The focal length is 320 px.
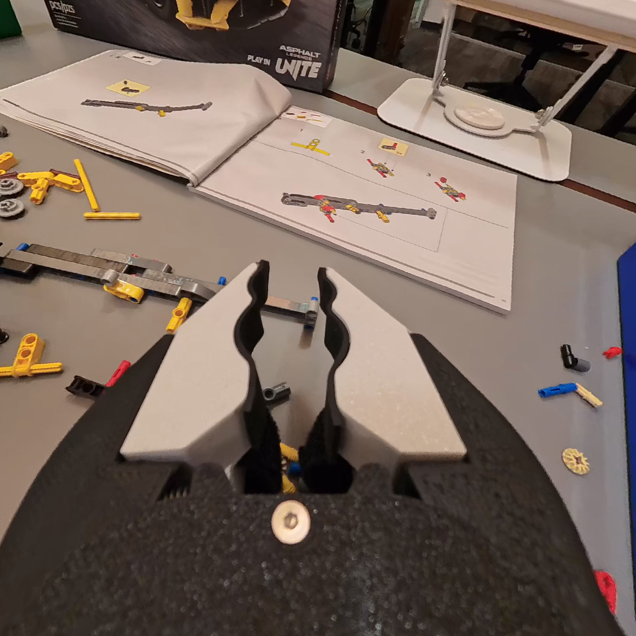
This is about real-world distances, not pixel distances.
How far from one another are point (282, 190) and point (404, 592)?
275mm

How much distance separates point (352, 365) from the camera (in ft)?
0.278

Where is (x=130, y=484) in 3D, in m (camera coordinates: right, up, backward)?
(-0.035, -0.030, -0.058)

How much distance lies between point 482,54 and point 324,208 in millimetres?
3382

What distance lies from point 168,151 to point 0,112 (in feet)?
0.604

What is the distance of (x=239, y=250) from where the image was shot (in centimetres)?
23.4

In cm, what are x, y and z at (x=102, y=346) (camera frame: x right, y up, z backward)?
(-12.6, -1.6, -17.7)

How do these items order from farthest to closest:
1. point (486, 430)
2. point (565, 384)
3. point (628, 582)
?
point (565, 384) → point (628, 582) → point (486, 430)

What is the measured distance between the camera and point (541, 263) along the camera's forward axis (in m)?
0.277

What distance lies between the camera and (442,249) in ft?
0.865

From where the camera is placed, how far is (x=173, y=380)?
78mm

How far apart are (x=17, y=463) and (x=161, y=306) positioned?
0.101 meters

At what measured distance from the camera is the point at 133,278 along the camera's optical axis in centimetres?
19.6

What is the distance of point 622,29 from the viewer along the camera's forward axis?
24.2 cm

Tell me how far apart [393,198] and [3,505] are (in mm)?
323

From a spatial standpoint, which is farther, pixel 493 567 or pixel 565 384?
pixel 565 384

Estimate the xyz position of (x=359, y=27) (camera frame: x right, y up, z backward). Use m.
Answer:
(0.277, 2.019, -2.122)

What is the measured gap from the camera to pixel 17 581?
4.6 cm

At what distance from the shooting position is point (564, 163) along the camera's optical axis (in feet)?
1.227

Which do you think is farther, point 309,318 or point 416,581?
point 309,318

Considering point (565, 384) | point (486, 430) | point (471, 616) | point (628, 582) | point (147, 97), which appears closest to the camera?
point (471, 616)

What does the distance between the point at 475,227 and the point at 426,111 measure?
217 millimetres

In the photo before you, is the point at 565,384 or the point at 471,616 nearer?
the point at 471,616
